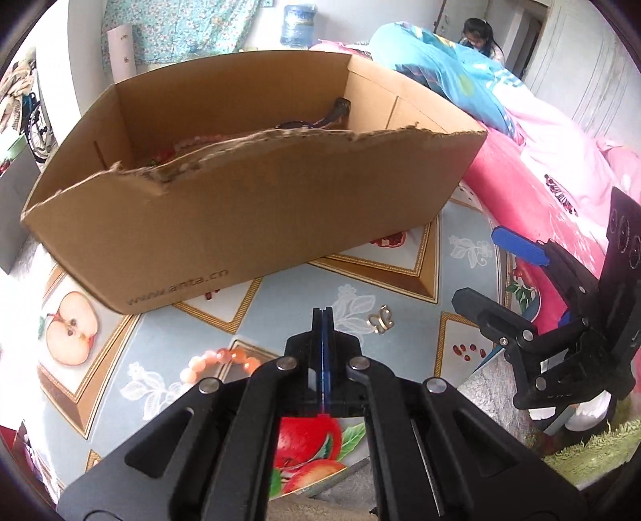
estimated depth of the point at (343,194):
13.7 cm.
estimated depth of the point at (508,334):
9.3 cm.
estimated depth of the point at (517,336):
9.0 cm.
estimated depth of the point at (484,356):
16.1 cm.
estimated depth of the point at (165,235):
10.0 cm.
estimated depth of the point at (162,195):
8.2 cm.
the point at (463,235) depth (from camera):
23.5 cm.
